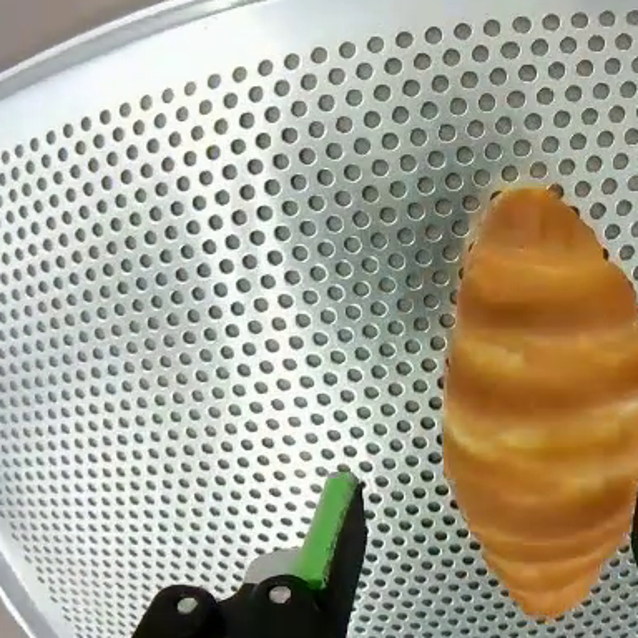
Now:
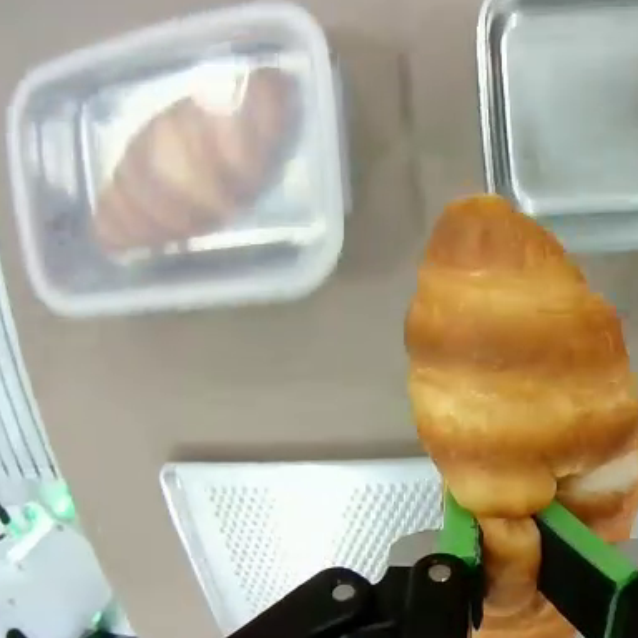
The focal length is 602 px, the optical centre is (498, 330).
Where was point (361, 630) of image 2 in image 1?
on the gripper
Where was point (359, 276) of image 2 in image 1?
out of view
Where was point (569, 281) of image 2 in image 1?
moved
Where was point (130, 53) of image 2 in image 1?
out of view
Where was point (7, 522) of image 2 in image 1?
out of view
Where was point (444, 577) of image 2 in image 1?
on the gripper
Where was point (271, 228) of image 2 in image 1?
out of view
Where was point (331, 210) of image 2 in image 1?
out of view
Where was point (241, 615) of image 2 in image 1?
out of view
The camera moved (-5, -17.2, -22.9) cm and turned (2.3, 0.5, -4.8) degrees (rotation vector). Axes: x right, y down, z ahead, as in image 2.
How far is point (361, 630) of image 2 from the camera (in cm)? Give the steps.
Match in image 1: it moves with the camera, so can't triangulate
Depth ~ 9.2 cm
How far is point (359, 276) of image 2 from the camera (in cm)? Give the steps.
Match in image 1: out of view, so can't triangulate
Depth ~ 33.5 cm
